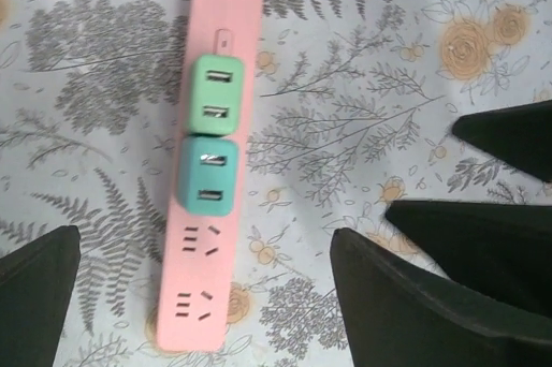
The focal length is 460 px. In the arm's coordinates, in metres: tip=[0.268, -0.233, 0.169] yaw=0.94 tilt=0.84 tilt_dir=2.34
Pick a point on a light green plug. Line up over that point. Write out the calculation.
Light green plug: pixel (219, 96)
Going straight down, the gripper lands at: (167, 197)
Offset right in the image ≈ 0.022 m
Offset up in the image ≈ 0.056 m
Image right, in the arm's axes = (cos(yaw), sin(yaw)) = (cos(0.94), sin(0.94)) = (0.590, 0.808)
Image up, in the arm's axes = (-sin(yaw), cos(yaw)) = (-0.808, 0.590)
Move = offset right × image right + offset up × image up = 0.022 × (0.590, 0.808) + 0.056 × (-0.808, 0.590) = (-0.032, 0.051) m
Goal = tip + move = (0.268, -0.233) + (-0.032, 0.051) = (0.236, -0.182) m
Distance to move = √((-0.032)² + 0.051²) = 0.060 m
Lined up before the move (within 0.02 m)? 0.060 ≥ 0.02, so no
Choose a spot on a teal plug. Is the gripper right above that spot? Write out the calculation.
Teal plug: pixel (206, 177)
Going straight down, the gripper lands at: (167, 197)
Offset right in the image ≈ 0.015 m
Offset up in the image ≈ 0.015 m
Image right, in the arm's axes = (cos(yaw), sin(yaw)) = (cos(0.94), sin(0.94)) = (0.590, 0.808)
Image up, in the arm's axes = (-sin(yaw), cos(yaw)) = (-0.808, 0.590)
Move = offset right × image right + offset up × image up = 0.015 × (0.590, 0.808) + 0.015 × (-0.808, 0.590) = (-0.003, 0.021) m
Goal = tip + move = (0.268, -0.233) + (-0.003, 0.021) = (0.265, -0.212) m
Distance to move = √((-0.003)² + 0.021²) = 0.021 m
Lined up (within 0.02 m)? 0.021 ≥ 0.02, so no
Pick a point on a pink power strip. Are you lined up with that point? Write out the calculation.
Pink power strip: pixel (204, 269)
Going straight down, the gripper lands at: (167, 197)
Offset right in the image ≈ 0.023 m
Offset up in the image ≈ -0.045 m
Image right, in the arm's axes = (cos(yaw), sin(yaw)) = (cos(0.94), sin(0.94)) = (0.590, 0.808)
Image up, in the arm's axes = (-sin(yaw), cos(yaw)) = (-0.808, 0.590)
Move = offset right × image right + offset up × image up = 0.023 × (0.590, 0.808) + (-0.045) × (-0.808, 0.590) = (0.050, -0.008) m
Goal = tip + move = (0.268, -0.233) + (0.050, -0.008) = (0.318, -0.241) m
Distance to move = √(0.050² + (-0.008)²) = 0.051 m
Lined up (within 0.02 m)? 0.051 ≥ 0.02, so no
